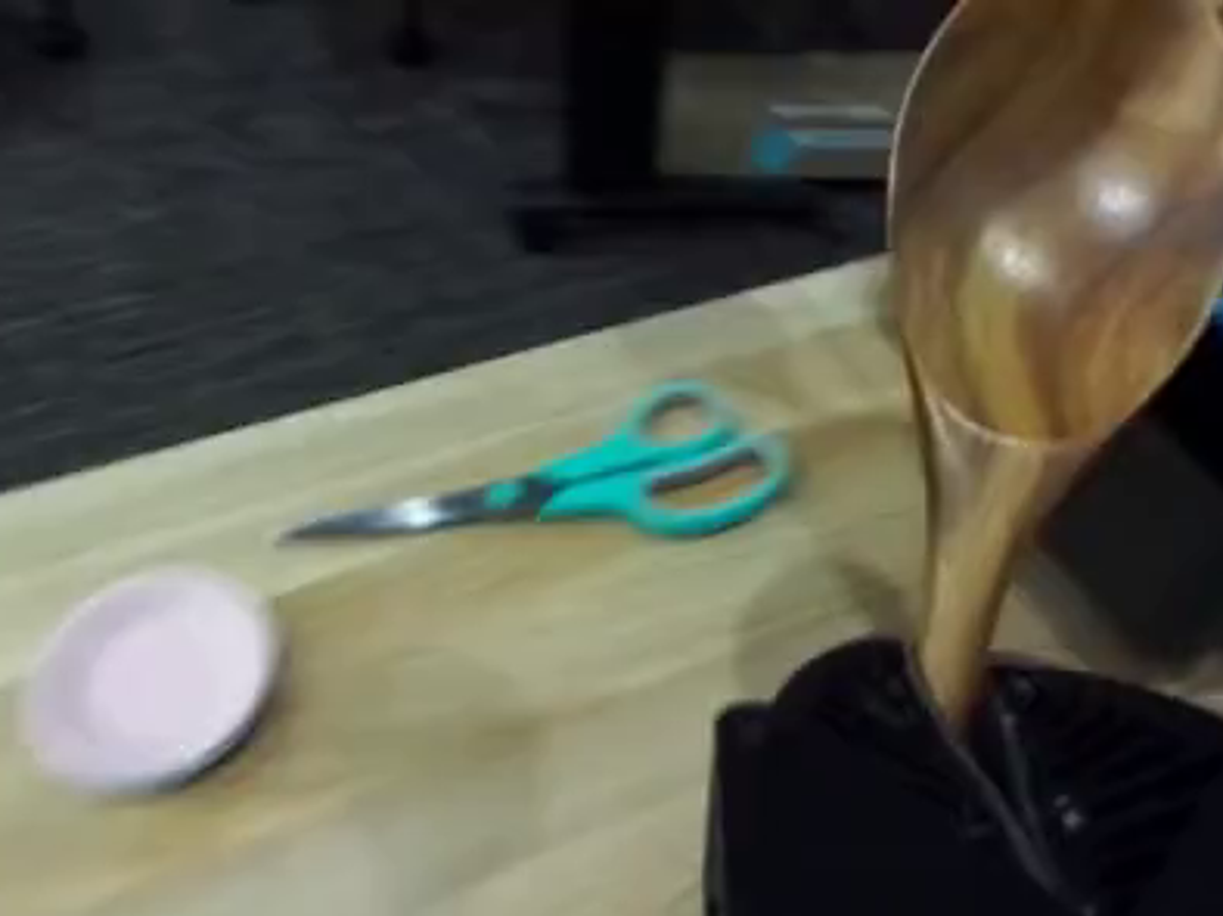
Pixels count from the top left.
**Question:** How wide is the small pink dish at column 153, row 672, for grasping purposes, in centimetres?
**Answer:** 8.1 cm

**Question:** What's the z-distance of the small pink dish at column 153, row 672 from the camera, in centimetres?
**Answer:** 41.4 cm

